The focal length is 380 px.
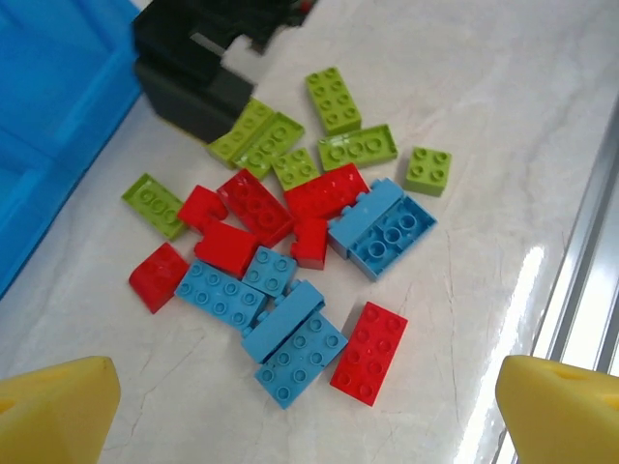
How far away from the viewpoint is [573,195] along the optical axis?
0.304 metres

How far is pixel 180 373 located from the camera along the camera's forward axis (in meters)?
0.285

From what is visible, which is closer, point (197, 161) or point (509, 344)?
point (509, 344)

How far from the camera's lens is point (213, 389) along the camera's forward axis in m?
0.279

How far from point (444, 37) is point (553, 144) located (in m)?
0.149

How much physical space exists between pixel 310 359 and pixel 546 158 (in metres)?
0.257

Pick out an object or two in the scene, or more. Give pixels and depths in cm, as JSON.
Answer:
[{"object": "light blue brick", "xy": [300, 358], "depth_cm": 26.0}, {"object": "red brick", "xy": [369, 352], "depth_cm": 25.9}, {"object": "small square lime brick", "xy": [427, 167], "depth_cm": 30.4}]

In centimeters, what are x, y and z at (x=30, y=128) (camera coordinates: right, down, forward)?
(-20.9, -8.1, 28.7)

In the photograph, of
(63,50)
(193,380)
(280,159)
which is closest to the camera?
(193,380)

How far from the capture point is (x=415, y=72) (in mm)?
361

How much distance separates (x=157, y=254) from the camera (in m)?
0.301

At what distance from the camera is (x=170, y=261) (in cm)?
29.9

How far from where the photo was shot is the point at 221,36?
191mm

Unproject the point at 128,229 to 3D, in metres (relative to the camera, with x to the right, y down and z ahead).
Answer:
(-0.154, -0.003, 0.331)

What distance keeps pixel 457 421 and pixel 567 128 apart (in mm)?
262

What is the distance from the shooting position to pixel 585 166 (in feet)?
1.023

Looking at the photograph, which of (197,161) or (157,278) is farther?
(197,161)

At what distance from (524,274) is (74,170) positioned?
378mm
